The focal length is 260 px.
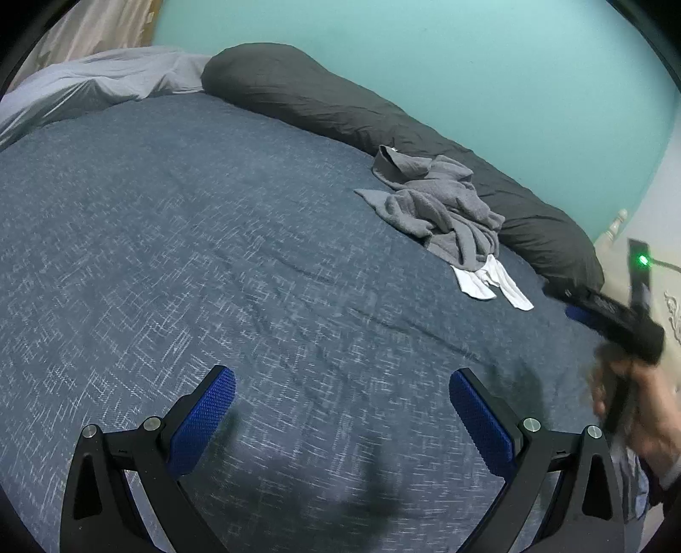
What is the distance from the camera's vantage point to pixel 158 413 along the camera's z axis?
12.6 cm

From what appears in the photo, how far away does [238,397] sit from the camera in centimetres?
16.2

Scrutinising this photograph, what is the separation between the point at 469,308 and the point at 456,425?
0.22 meters

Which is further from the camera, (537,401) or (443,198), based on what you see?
(443,198)

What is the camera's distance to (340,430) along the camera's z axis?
0.18 meters

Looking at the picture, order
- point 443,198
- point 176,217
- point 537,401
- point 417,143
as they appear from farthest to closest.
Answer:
point 417,143 > point 443,198 > point 537,401 > point 176,217

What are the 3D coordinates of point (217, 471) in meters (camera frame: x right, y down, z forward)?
(-0.077, 0.113, 0.121)

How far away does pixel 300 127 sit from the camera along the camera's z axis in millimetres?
656

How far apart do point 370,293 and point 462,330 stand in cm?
15.0

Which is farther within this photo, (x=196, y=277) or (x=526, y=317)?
(x=526, y=317)

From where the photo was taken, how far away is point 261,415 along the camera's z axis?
0.527ft

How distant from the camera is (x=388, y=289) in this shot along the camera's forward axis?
322mm

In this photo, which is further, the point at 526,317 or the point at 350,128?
the point at 350,128

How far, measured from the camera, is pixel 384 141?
662 mm

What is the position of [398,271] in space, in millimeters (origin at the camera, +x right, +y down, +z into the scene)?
(80, -27, 361)

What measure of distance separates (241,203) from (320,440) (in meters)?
0.29

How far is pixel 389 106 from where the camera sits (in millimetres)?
703

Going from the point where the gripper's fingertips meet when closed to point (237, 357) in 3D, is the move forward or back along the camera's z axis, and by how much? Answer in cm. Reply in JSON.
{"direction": "forward", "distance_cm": 5.1}

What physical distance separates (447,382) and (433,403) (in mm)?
39

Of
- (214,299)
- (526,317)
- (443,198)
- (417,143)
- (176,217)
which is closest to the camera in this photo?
(214,299)

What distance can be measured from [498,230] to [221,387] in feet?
2.45

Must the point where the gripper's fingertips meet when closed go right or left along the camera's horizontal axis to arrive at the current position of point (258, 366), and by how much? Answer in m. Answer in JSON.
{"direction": "left", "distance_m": 0.062}

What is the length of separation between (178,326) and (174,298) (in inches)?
1.09

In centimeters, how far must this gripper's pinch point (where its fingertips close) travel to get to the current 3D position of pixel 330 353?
9.4

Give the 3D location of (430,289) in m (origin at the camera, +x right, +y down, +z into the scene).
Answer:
(0.131, -0.001, 0.369)

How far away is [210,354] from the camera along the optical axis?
6.78 inches

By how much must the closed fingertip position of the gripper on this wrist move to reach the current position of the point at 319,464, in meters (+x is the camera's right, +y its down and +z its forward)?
(-0.015, 0.087, 0.023)
